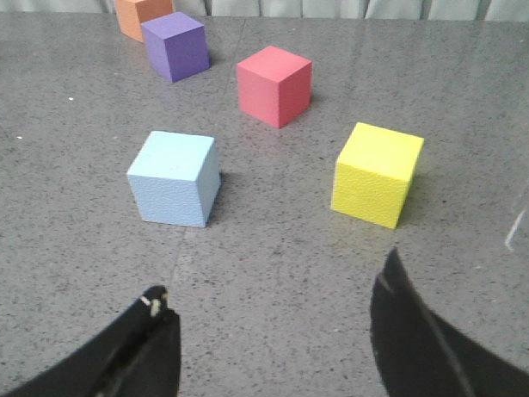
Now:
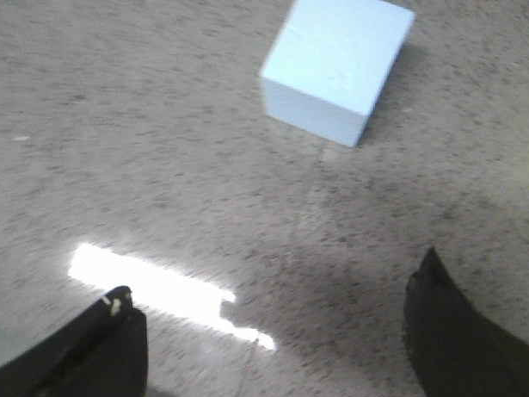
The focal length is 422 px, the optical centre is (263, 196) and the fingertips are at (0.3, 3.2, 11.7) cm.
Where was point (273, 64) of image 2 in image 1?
[135, 167]
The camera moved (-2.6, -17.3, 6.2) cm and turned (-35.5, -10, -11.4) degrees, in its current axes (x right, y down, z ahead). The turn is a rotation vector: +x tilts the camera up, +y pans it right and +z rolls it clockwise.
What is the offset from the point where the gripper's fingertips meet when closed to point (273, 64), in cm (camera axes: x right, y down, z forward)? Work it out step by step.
In image 1: (135, 167)
Lens distortion: small
With the camera's turn undone = (135, 167) rotated by (35.5, 10, 11.4) degrees = (229, -169)
Disparity in y = -169 - 64 = -233 px
Pixels from centre = -169 - 196 = -365 px
Depth = (focal length * move down - pixels from centre * move ahead) / disparity = (422 * (-17.3) - (-365) * 6.2) / (-233) = (-7300.6 - (-2263)) / (-233) = -5037.6 / (-233) = 21.6 cm
Right of the camera = (x - centre x) * depth / focal length = (273 - 263) * 21.6 / 422 = 0.5 cm
Down from the camera = (y - centre y) * depth / focal length = (64 - 196) * 21.6 / 422 = -6.8 cm
Offset = (right, down, depth) - fingertips = (0.5, -6.8, 21.6) - (0.3, 3.2, 11.7) = (0.2, -10.0, 9.9) cm
Would closing now pinch that exact spot? no
